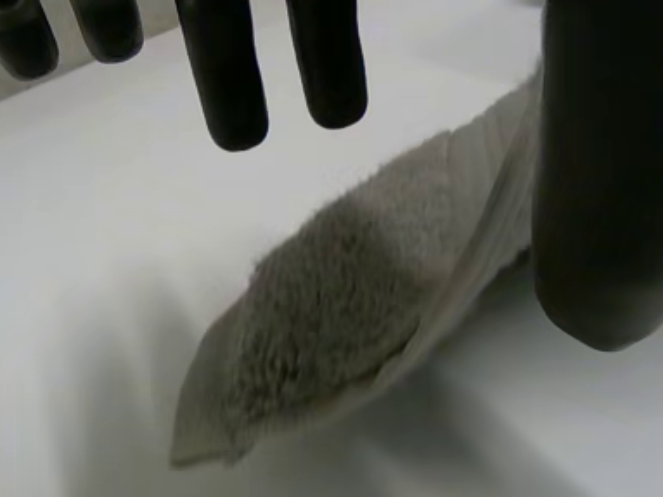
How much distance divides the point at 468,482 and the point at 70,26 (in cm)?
61.9

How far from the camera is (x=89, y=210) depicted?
336 millimetres

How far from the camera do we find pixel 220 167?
0.34 metres

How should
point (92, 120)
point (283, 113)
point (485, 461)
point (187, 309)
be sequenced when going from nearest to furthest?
1. point (485, 461)
2. point (187, 309)
3. point (283, 113)
4. point (92, 120)

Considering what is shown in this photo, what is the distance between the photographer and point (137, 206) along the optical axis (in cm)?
32.4

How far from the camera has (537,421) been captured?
158 millimetres

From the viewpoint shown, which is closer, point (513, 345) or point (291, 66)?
point (513, 345)

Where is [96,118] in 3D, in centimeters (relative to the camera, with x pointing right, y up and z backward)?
(-16.7, 9.2, -47.7)

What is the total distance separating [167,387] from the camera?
0.673 ft

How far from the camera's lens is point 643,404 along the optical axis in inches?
6.05

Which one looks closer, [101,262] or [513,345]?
[513,345]

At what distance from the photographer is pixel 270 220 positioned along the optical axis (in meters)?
0.28

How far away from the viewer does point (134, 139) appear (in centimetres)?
41.1

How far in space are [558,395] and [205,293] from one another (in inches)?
5.07

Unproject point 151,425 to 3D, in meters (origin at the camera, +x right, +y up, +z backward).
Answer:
(-0.051, -0.050, -0.192)

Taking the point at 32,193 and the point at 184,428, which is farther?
the point at 32,193

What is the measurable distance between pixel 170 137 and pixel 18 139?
6.62 inches

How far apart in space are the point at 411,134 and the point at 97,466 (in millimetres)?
194

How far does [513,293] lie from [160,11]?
22.76 inches

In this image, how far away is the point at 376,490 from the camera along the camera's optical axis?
0.507 ft

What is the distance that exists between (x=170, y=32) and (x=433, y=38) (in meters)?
0.34

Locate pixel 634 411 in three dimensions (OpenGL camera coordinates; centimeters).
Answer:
(6.8, -3.7, -15.3)

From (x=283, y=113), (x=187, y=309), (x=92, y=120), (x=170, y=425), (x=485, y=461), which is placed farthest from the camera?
(x=92, y=120)
